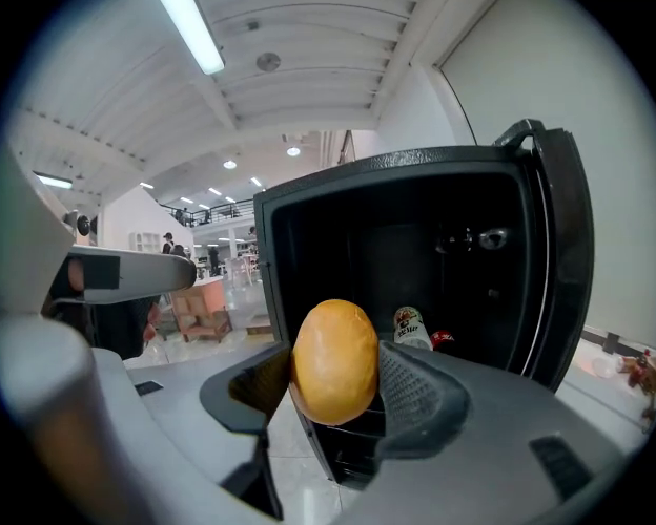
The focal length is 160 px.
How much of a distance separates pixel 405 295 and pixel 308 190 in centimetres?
42.7

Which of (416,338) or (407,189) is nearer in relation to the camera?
(407,189)

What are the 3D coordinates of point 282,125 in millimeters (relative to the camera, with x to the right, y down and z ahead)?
(-656, -1950, 1817)

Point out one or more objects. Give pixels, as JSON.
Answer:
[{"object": "round orange bread roll", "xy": [336, 362]}, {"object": "can", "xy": [412, 329]}]

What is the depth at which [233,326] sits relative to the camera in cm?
202.0

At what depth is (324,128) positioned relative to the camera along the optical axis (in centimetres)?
198.8

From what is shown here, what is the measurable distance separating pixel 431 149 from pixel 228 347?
7.731ft

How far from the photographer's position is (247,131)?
5.742 ft

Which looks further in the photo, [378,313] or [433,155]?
[378,313]

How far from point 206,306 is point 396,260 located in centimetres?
211.0

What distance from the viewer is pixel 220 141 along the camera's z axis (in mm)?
1716

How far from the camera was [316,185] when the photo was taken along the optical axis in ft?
0.660

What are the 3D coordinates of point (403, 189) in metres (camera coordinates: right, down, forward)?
(0.098, -0.096, 0.187)

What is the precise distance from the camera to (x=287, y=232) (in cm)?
25.7

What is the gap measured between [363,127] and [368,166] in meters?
2.802

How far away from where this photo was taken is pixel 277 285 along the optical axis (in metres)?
0.237

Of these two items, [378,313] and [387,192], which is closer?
[387,192]

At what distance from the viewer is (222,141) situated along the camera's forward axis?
172.2 cm
